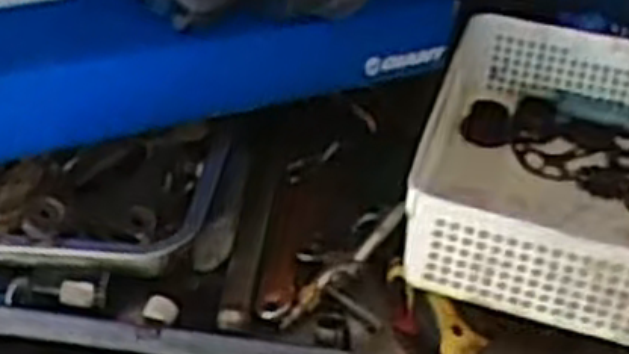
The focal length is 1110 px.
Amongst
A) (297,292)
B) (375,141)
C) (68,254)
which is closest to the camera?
(68,254)

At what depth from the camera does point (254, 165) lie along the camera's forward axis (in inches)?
35.47

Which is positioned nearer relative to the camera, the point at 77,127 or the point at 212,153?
the point at 77,127

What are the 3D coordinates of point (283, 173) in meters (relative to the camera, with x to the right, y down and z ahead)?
(-0.026, -0.003, 0.926)

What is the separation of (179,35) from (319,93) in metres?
0.140

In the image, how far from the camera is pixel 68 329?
31.10 inches

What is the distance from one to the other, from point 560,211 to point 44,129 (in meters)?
0.414

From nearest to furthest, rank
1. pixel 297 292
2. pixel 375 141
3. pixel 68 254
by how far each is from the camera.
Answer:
pixel 68 254 < pixel 297 292 < pixel 375 141

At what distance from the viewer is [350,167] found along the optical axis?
928mm

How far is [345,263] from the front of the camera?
2.732 ft

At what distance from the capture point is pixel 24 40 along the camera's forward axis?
769 millimetres

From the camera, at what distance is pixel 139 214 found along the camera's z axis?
0.772 meters

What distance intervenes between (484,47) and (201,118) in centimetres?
30.5

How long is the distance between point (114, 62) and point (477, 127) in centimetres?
37.0

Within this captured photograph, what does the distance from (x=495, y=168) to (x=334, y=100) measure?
0.508 feet

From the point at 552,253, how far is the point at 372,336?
0.452 ft

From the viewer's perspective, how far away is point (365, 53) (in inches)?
34.21

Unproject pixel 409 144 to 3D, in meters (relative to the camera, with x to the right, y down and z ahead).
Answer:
(0.083, -0.029, 0.974)

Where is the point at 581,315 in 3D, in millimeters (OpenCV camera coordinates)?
(181, 94, 761)

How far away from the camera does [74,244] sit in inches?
28.76

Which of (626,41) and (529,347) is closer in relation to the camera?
(529,347)

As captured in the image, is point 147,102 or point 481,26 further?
point 481,26

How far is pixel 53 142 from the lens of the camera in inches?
29.90
